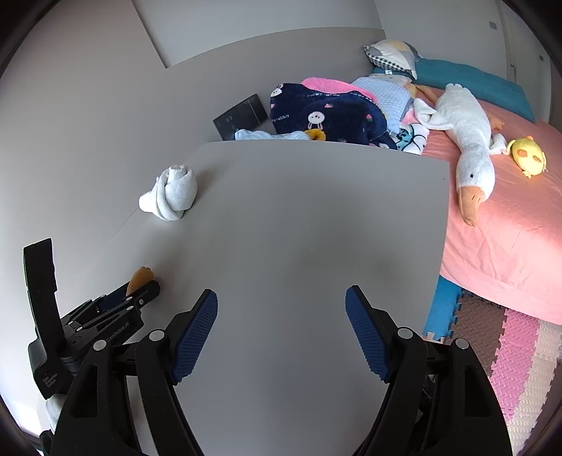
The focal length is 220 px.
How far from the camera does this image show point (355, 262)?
166 millimetres

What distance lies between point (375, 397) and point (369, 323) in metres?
0.071

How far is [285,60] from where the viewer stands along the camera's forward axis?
0.549m

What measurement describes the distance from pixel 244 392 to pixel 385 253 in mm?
155

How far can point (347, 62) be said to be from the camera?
2.822 feet

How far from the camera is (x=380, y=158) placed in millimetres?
232

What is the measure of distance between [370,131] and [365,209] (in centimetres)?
30.9

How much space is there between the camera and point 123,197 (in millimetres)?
345

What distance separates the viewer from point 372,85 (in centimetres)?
67.5

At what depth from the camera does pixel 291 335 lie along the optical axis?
0.479 ft

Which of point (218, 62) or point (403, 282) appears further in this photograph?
point (218, 62)

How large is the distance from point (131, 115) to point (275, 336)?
45.1cm

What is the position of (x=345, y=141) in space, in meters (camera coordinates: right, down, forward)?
(0.135, -0.200, 0.410)

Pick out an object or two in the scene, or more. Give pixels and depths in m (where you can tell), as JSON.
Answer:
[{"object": "yellow plush", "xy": [527, 156]}, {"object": "pink bed", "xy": [509, 228]}, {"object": "foam-mat floor", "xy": [509, 351]}, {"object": "dark wall panel", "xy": [241, 114], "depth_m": 0.501}, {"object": "white goose plush", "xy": [467, 140]}, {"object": "navy blanket", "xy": [327, 112], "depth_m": 0.418}]

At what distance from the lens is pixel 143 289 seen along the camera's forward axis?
186mm

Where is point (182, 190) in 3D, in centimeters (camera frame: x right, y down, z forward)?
(-13.4, -6.2, 26.6)

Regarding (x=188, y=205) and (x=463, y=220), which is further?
(x=463, y=220)
